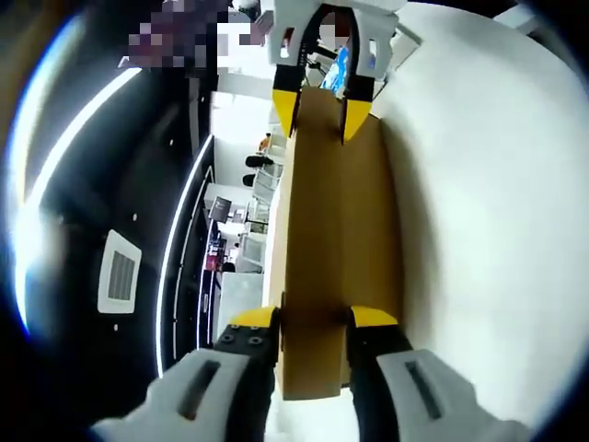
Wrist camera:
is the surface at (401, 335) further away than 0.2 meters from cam No.
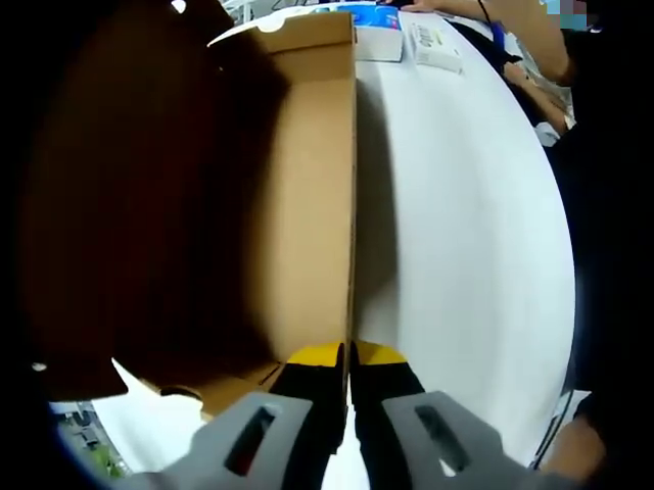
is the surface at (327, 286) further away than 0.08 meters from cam Yes.
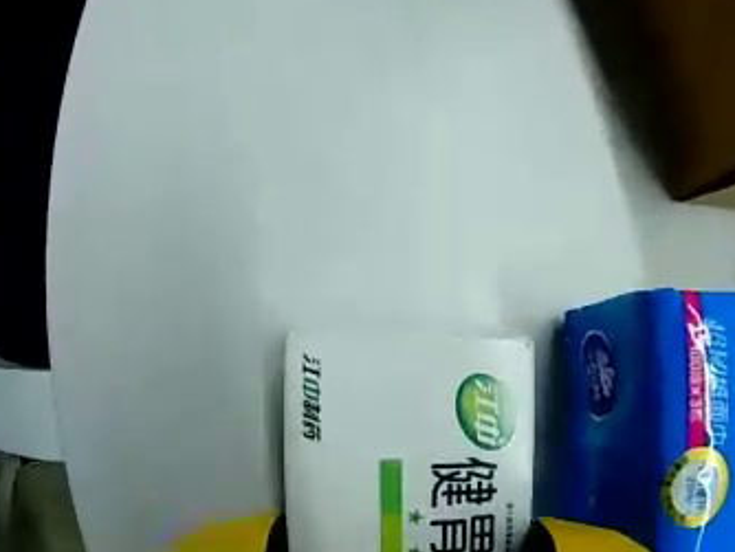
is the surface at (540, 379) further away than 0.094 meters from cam Yes.
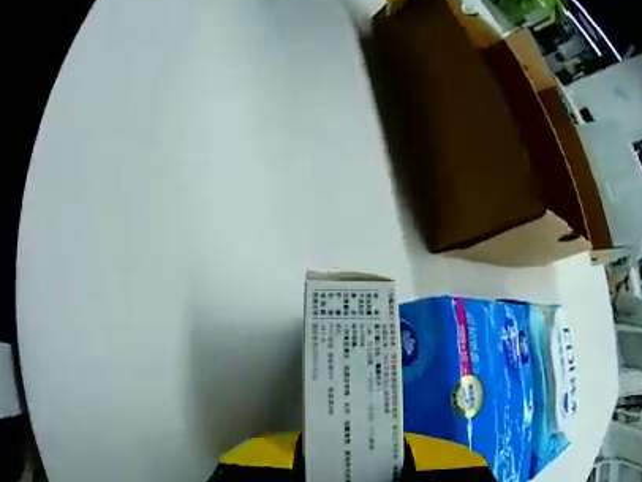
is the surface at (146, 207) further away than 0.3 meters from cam No.
